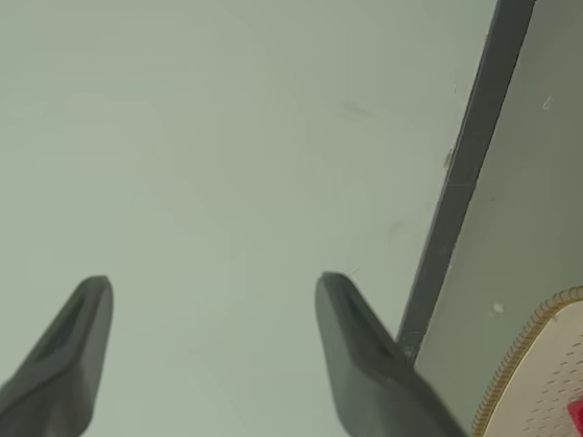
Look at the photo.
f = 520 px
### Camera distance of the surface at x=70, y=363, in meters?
Approx. 0.074 meters.

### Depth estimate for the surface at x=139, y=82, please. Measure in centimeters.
Approx. 50.1 centimeters.

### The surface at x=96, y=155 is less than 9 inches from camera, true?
No.

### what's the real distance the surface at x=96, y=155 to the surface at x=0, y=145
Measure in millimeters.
Approx. 96 millimeters.

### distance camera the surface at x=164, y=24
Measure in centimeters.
Approx. 48.4 centimeters.

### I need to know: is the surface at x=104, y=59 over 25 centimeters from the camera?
Yes.

